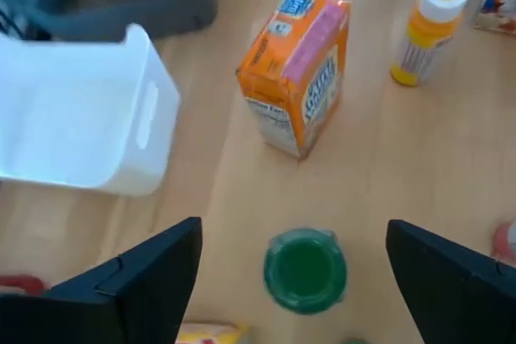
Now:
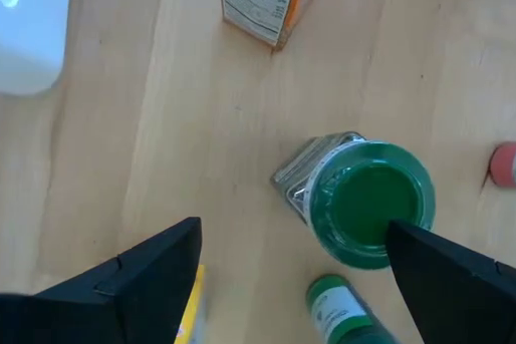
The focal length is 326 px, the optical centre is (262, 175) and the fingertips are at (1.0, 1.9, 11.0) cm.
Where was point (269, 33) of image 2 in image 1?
[292, 150]
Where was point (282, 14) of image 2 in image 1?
[293, 139]
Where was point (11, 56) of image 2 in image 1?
[139, 172]
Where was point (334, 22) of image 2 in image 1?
[344, 139]
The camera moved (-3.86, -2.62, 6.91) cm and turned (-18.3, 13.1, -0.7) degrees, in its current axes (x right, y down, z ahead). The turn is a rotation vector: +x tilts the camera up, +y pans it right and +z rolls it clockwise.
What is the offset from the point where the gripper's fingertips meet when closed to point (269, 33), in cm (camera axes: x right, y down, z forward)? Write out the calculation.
Same point in image 1: (292, 150)
Lens distortion: small
Without the rotation = (292, 150) rotated by (18.3, -13.1, 0.7) degrees = (217, 38)
Parallax in x = 217 - 269 = -52 px
Pixels from centre = 217 - 262 = -45 px
Depth = (focal length * move right - pixels from centre * move ahead) / parallax = (326 * (-3.86) - (-45) * 6.91) / (-52) = (-1258.36 - (-310.95)) / (-52) = -947.41 / (-52) = 18.2 cm
Right of the camera = (x - centre x) * depth / focal length = (269 - 262) * 18.2 / 326 = 0.4 cm
Down from the camera = (y - centre y) * depth / focal length = (33 - 175) * 18.2 / 326 = -7.9 cm
Offset = (right, down, depth) - fingertips = (0.4, -7.9, 18.2) - (1.0, 1.9, 11.0) = (-0.6, -9.8, 7.2) cm
If I closed now, would that point be between the fingertips? no
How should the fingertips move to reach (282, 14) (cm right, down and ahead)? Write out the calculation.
Same point in image 1: (293, 139)
Lens distortion: small
Without the rotation = (293, 139) rotated by (18.3, -13.1, 0.7) degrees = (218, 25)
Parallax in x = 218 - 282 = -64 px
Pixels from centre = 218 - 262 = -44 px
Depth = (focal length * move right - pixels from centre * move ahead) / parallax = (326 * (-3.86) - (-44) * 6.91) / (-64) = (-1258.36 - (-304.04)) / (-64) = -954.32 / (-64) = 14.9 cm
Right of the camera = (x - centre x) * depth / focal length = (282 - 262) * 14.9 / 326 = 0.9 cm
Down from the camera = (y - centre y) * depth / focal length = (14 - 175) * 14.9 / 326 = -7.4 cm
Offset = (right, down, depth) - fingertips = (0.9, -7.4, 14.9) - (1.0, 1.9, 11.0) = (-0.1, -9.3, 3.9) cm
If I closed now, would that point be between the fingertips? no
